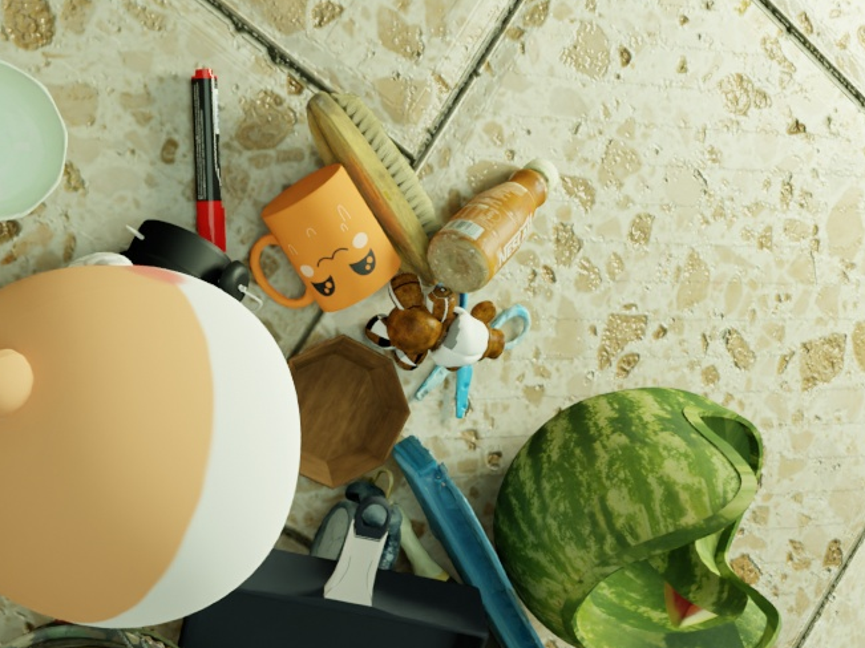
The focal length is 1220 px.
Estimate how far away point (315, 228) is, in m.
0.968
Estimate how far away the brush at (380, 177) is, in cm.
102.1
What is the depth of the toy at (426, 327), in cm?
105.4
